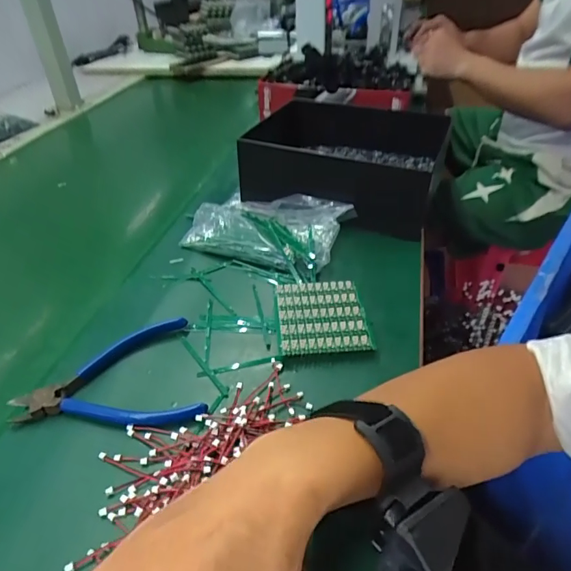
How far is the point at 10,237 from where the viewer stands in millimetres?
950

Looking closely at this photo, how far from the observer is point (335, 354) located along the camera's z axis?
37.9 centimetres

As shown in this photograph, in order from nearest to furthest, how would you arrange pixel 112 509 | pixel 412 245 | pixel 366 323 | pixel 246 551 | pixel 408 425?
pixel 246 551
pixel 408 425
pixel 112 509
pixel 366 323
pixel 412 245

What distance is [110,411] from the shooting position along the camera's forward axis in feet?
1.105

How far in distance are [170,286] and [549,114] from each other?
92.8 cm

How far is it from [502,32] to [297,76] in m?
0.721

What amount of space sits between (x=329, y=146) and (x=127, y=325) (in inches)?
16.44

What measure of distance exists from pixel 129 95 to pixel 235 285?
3.820 ft

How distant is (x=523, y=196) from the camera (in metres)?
0.963

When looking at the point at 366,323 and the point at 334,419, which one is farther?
the point at 366,323

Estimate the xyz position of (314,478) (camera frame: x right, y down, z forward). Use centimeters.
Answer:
(1.4, 9.2, 21.4)

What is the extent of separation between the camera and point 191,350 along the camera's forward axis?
0.396 metres

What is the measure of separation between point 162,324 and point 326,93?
0.491m

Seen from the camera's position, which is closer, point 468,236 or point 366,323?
point 366,323

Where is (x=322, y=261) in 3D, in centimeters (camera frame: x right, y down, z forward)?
(4.0, -2.6, 47.7)

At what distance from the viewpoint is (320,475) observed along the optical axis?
0.216 m

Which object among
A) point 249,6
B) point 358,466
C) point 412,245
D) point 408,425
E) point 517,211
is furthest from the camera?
point 249,6

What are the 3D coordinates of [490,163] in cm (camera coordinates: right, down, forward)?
(48.8, -29.0, 107.1)

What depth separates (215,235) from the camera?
1.696 ft

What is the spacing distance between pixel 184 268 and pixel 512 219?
791 millimetres

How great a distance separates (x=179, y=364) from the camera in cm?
38.6

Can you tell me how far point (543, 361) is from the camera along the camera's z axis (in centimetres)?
29.6

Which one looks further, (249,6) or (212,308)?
(249,6)
